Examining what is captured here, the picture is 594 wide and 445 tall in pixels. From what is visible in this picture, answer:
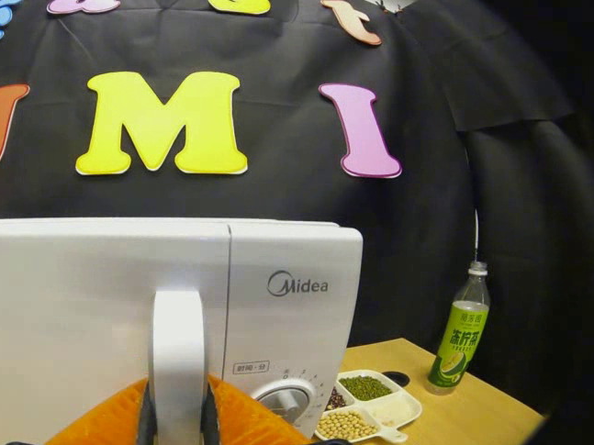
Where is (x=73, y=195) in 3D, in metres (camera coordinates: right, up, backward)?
(-0.397, 0.069, -0.420)

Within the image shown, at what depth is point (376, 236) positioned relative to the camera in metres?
0.650

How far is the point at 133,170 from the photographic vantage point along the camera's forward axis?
47.3 cm

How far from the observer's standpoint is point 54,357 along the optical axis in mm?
85

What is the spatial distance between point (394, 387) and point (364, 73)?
79.1 cm

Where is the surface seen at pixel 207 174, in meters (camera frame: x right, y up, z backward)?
(-0.161, 0.104, -0.525)

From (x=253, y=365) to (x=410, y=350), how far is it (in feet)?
1.593

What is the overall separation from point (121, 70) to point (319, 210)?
0.543m

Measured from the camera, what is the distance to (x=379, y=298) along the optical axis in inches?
25.40

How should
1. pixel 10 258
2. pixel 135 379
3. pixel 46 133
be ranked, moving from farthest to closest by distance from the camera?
pixel 46 133 → pixel 135 379 → pixel 10 258

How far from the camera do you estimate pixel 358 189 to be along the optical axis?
2.105 ft

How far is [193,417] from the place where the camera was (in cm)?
9.3

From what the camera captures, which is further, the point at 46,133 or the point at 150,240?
the point at 46,133

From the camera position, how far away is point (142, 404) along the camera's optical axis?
3.31 inches

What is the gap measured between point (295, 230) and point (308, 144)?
1.679ft

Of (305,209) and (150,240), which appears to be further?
(305,209)

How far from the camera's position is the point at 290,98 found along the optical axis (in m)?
0.614
